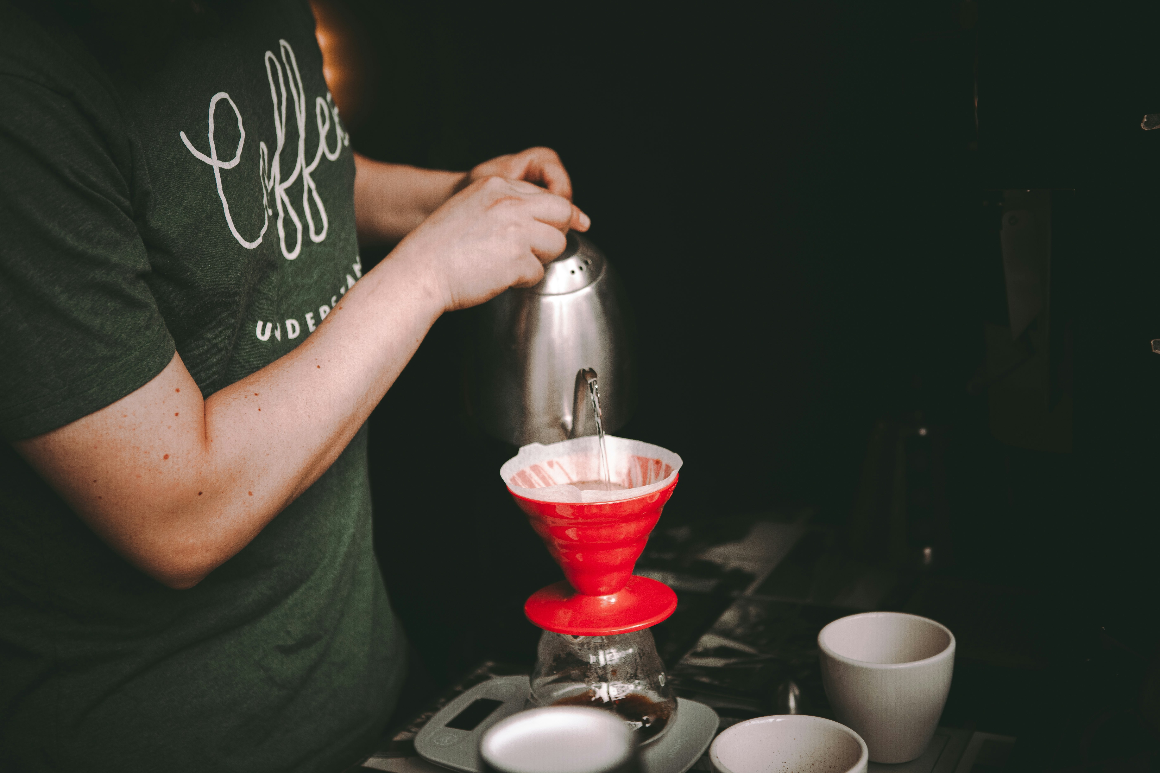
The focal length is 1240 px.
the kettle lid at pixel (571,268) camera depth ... 90.4 centimetres
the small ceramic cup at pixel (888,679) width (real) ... 8.0 centimetres
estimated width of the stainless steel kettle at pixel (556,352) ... 15.3 centimetres
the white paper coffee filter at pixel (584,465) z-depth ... 81.7 centimetres
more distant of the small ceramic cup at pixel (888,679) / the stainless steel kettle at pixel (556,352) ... the stainless steel kettle
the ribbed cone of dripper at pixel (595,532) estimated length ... 12.2 centimetres
